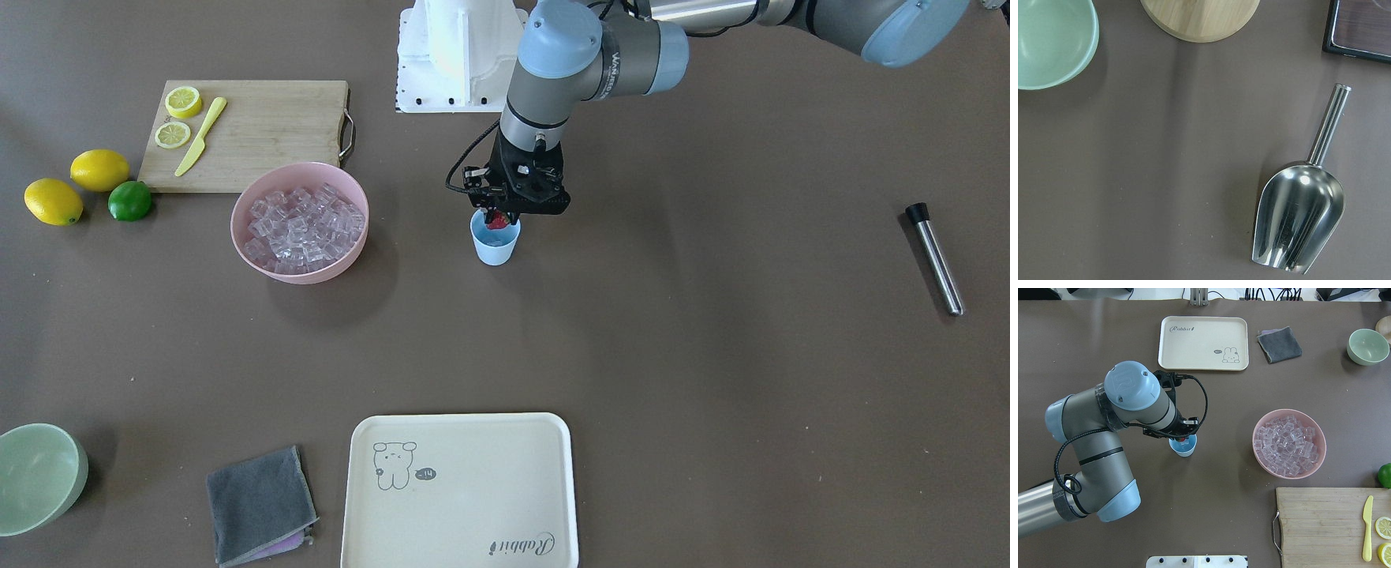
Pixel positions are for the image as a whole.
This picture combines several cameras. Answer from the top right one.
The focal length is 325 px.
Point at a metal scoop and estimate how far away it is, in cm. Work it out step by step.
Position in the image: (1300, 216)
Edges: (1286, 165), (1344, 200)
Apparent size = √((1344 − 1286)² + (200 − 165)²) = 68 px
Real size ≈ 7.8 cm
Distance = focal length × real size / apparent size = 325 × 7.8 / 68 = 37.3 cm
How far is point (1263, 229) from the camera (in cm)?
39.6
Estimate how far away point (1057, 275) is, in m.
0.397
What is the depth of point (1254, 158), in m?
0.405
